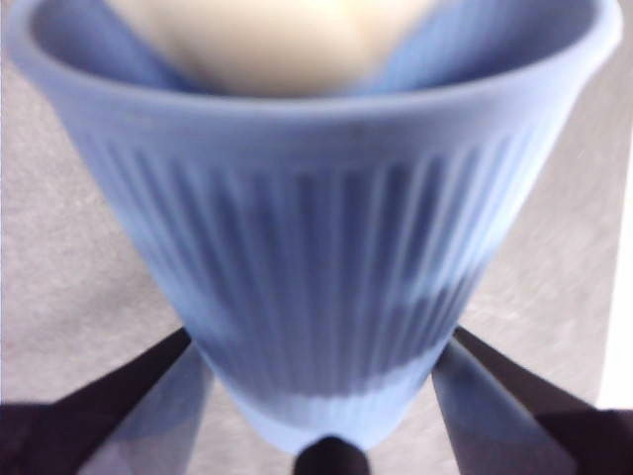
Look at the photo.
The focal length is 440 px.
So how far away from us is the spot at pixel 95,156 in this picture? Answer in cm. 6.2 centimeters
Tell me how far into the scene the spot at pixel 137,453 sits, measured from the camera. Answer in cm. 8.4 centimeters
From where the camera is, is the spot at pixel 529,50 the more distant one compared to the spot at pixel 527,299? no
